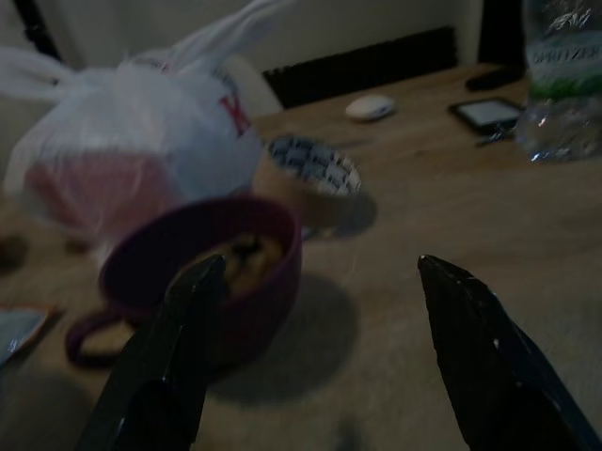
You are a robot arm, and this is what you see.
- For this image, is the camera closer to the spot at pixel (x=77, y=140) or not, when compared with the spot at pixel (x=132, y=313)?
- No.
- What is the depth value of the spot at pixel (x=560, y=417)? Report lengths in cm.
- 6.3 centimetres.
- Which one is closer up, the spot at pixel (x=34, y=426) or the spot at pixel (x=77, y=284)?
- The spot at pixel (x=34, y=426).
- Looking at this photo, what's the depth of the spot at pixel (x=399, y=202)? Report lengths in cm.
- 31.0 centimetres.
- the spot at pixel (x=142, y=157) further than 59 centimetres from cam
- No.
